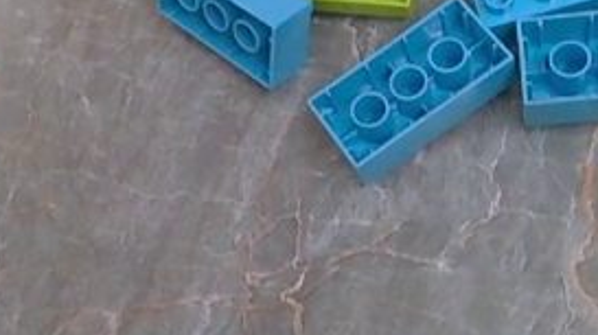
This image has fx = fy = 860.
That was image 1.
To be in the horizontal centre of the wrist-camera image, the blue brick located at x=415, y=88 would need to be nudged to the left.
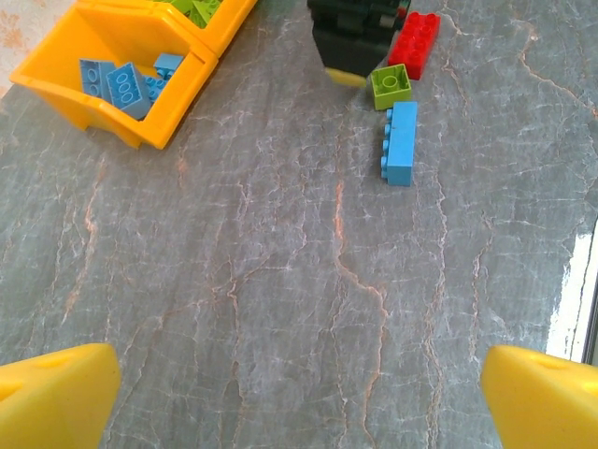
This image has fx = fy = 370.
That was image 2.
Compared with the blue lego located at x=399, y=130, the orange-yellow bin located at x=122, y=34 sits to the left in the photo.
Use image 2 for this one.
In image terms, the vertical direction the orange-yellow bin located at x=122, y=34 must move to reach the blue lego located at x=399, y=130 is down.
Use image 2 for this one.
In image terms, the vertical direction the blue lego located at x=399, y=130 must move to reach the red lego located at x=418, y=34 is up.
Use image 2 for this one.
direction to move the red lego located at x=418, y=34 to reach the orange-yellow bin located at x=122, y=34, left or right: left
